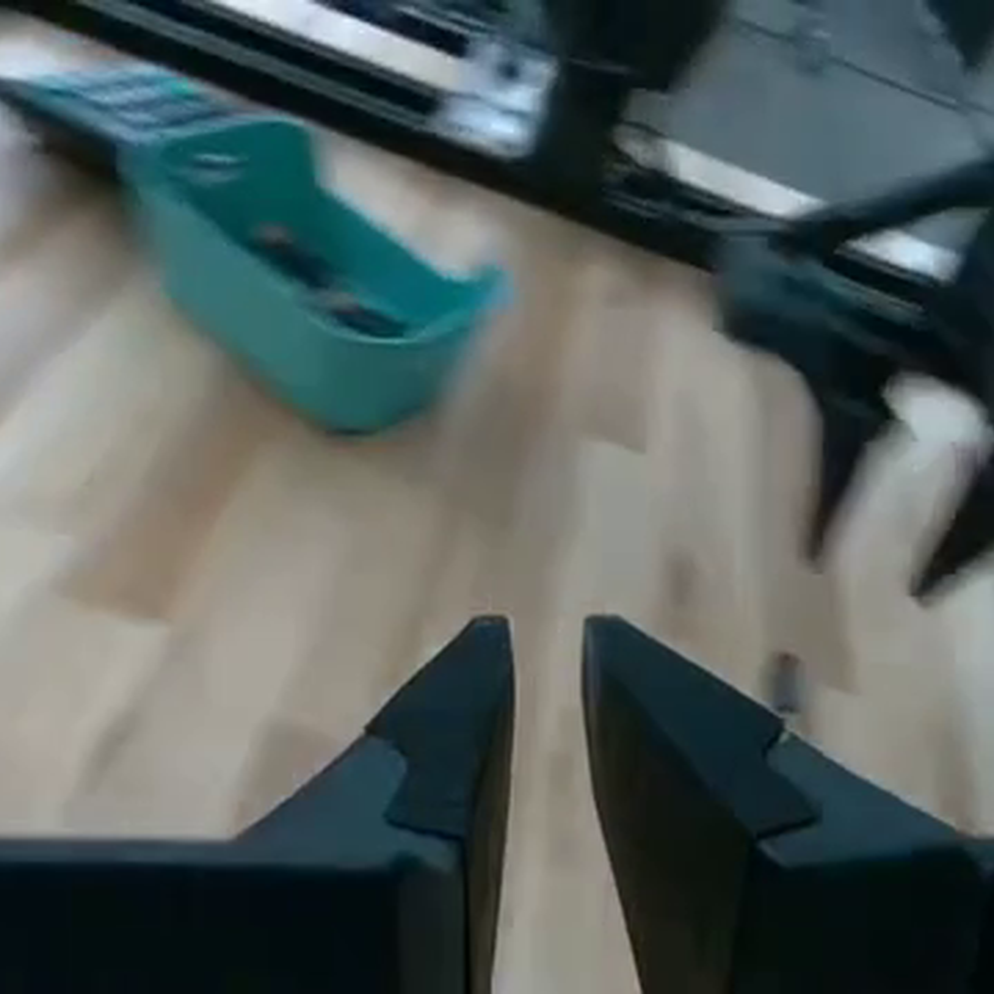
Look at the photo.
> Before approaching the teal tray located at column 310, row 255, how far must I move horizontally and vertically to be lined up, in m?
0.092 left / 0.022 up
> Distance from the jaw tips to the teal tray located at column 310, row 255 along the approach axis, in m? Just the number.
0.354
